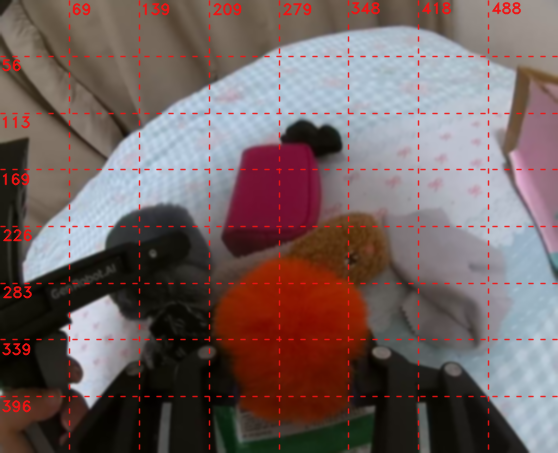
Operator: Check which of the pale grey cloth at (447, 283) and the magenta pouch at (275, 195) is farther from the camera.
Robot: magenta pouch
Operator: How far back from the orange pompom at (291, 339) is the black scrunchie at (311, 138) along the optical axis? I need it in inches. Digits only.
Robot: 5.4
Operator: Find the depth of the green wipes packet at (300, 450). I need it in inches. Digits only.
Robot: 3.0
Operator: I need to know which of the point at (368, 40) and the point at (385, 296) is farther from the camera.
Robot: point at (368, 40)
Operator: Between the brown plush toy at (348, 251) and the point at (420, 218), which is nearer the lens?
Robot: brown plush toy at (348, 251)
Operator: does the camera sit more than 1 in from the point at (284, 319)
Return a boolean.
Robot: True
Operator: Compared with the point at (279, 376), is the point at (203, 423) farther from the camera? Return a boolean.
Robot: False
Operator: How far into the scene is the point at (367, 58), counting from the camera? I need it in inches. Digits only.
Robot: 13.5
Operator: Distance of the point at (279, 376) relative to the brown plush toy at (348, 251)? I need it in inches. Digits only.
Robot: 3.1
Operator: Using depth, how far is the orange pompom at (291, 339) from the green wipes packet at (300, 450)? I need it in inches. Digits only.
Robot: 2.4
